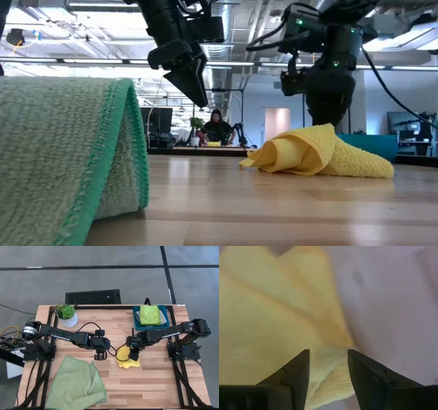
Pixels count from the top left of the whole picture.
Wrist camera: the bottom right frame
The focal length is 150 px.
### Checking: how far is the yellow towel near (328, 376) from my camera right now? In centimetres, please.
Estimated at 13.2 cm.

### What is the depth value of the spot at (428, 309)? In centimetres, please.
I'd estimate 14.3 cm.

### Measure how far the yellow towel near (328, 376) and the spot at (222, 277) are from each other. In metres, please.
Straight line: 0.129 m.

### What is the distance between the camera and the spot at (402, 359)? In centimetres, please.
Looks like 14.5 cm.

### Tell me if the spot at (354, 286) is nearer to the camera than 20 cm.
Yep.

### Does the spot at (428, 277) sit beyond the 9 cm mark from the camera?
Yep.

